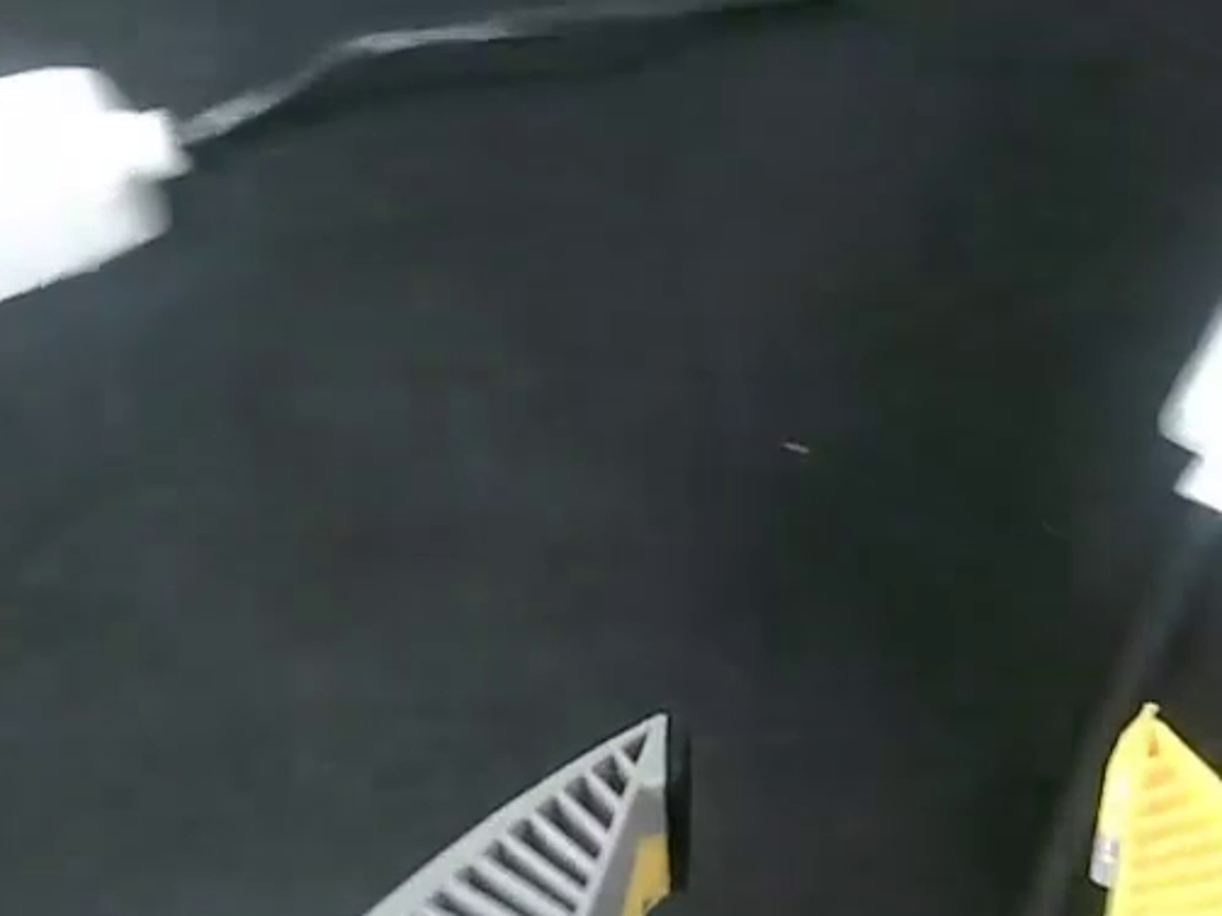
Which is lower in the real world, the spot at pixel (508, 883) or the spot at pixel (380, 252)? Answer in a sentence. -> It's the spot at pixel (380, 252).
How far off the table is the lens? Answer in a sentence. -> The camera is at 18 centimetres.
